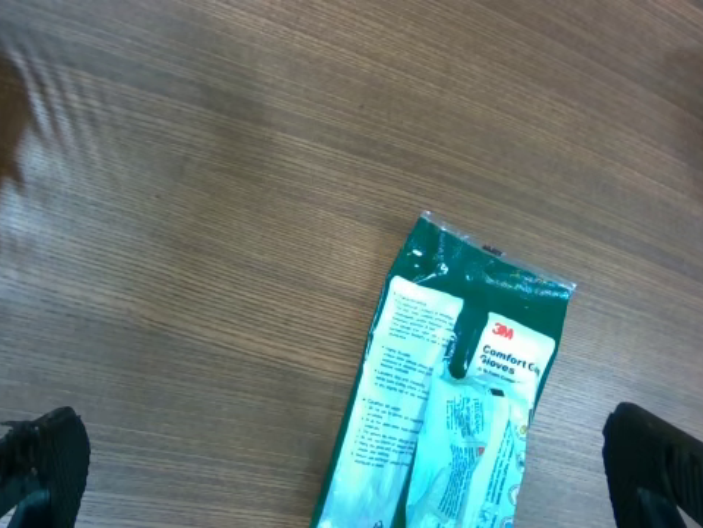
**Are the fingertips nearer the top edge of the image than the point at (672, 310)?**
no

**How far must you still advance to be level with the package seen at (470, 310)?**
7.9 in

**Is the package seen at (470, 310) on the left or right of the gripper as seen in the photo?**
right

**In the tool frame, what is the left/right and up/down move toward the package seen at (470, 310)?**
2.9 in to the right, 3.7 in down

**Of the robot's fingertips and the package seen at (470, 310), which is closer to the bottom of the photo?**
the robot's fingertips

